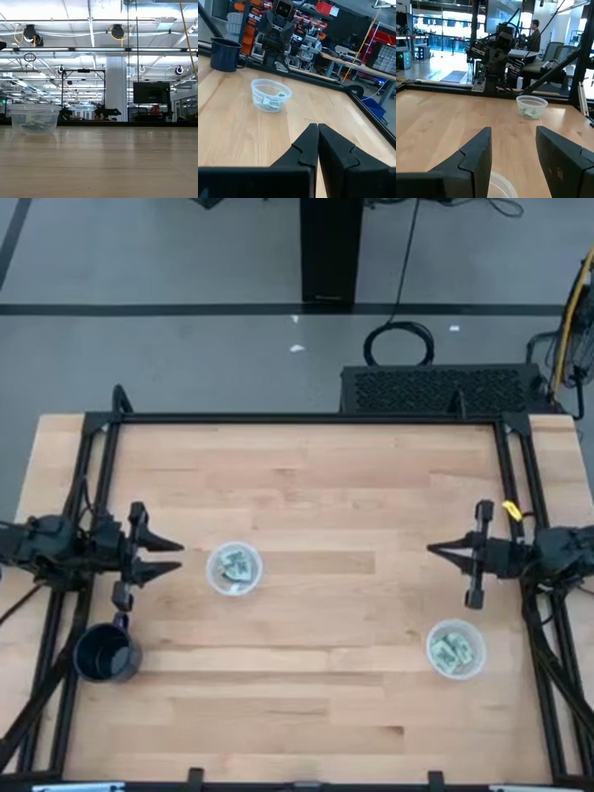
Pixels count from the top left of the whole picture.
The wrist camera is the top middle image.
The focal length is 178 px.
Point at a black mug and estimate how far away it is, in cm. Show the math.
Pixel: (225, 54)
Endpoints: (211, 52), (237, 57)
Span in pixels = sqrt((237 - 211)**2 + (57 - 52)**2) = 26 px
Physical span ~ 8.1 cm
Distance from the camera = focal length * physical span / span in pixels = 178 * 8.1 / 26 = 55.5 cm
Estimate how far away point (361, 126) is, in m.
0.54
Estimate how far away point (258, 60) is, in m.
0.75
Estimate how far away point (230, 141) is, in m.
0.32
